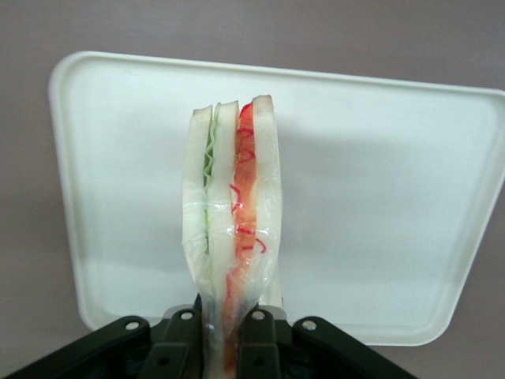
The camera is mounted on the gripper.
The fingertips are 122 mm off the table.
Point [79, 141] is 0 mm above the table.
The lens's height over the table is 259 mm.
